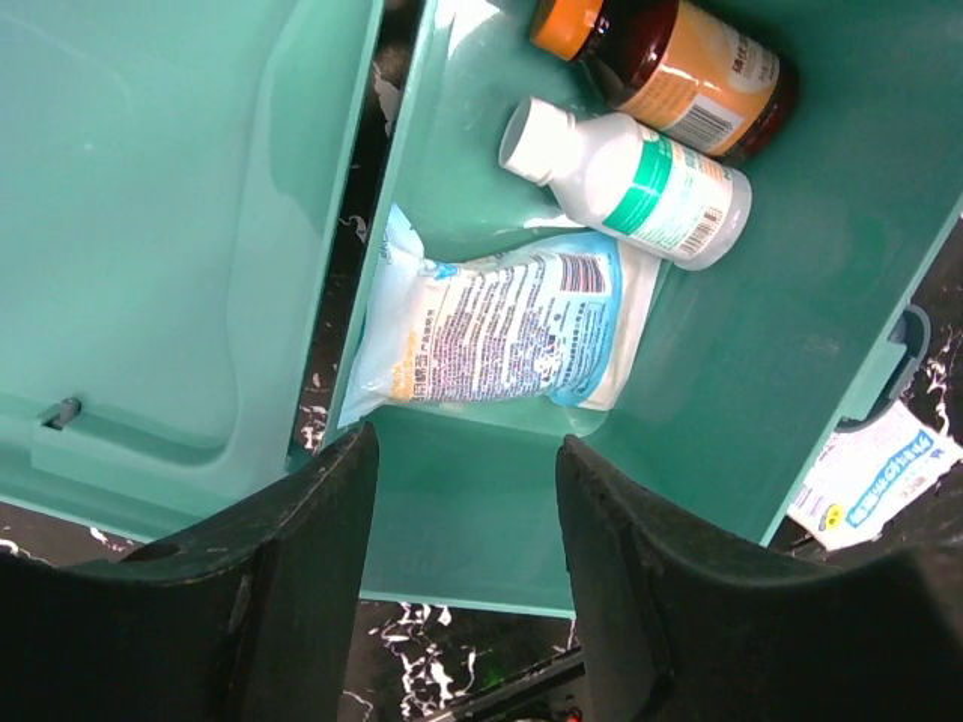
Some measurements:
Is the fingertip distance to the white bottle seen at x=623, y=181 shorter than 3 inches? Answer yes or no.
No.
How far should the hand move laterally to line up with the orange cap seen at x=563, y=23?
Right 1.3 inches.
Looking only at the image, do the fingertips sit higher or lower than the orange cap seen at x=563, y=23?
Lower.
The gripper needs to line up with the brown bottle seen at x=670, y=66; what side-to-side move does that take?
Right 2.8 inches.
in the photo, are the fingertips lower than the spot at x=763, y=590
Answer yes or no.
No.
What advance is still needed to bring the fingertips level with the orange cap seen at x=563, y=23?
Approx. 5.7 inches.
